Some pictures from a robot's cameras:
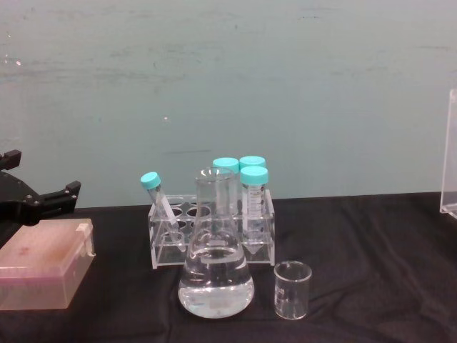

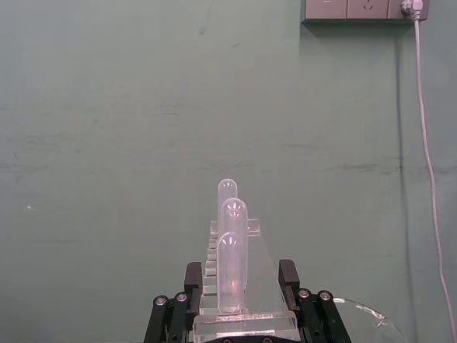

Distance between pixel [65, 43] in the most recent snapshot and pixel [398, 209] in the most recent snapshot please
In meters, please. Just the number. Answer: 0.833
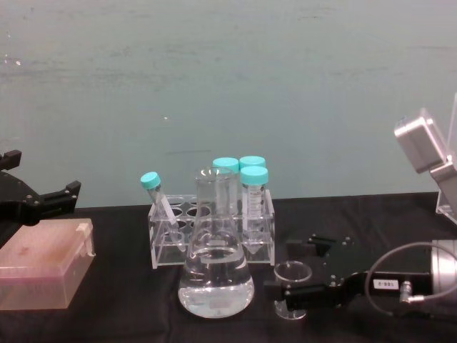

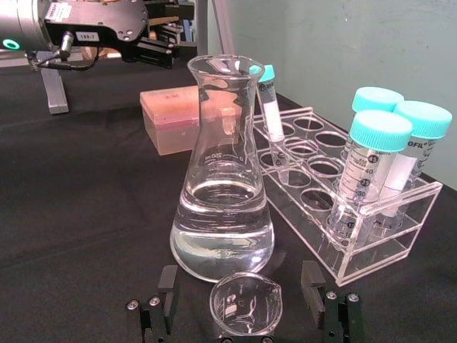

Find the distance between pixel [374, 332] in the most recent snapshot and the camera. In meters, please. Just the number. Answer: 0.203
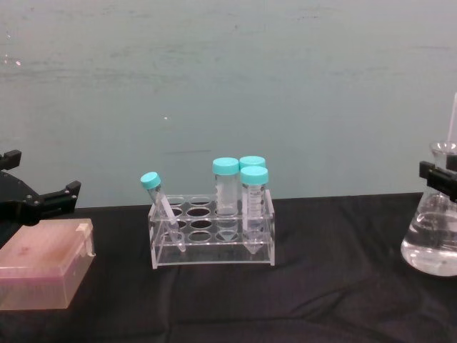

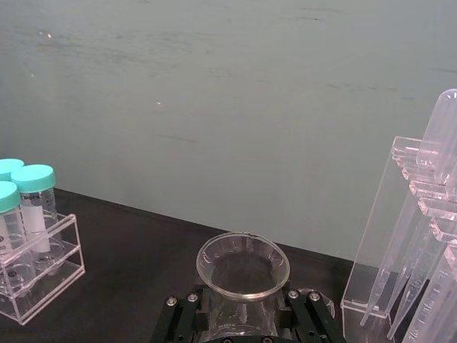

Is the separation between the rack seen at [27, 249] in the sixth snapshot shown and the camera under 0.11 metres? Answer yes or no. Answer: no
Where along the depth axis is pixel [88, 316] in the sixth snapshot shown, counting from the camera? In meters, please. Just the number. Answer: 0.288
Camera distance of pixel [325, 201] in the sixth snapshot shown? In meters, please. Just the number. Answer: 0.759
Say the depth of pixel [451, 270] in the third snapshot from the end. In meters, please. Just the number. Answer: 0.246
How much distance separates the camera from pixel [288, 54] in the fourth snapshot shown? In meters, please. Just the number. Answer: 1.048
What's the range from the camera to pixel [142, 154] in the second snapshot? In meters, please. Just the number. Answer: 0.689
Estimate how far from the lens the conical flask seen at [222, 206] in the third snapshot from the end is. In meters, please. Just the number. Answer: 0.206
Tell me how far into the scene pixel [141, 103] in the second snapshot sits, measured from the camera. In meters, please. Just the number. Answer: 0.663
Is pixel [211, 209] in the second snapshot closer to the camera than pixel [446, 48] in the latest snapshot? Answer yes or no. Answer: no
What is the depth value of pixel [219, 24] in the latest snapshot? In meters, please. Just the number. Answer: 0.649
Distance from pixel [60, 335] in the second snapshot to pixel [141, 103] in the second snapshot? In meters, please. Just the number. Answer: 0.639
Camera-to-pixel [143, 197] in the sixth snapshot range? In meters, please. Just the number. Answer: 0.926
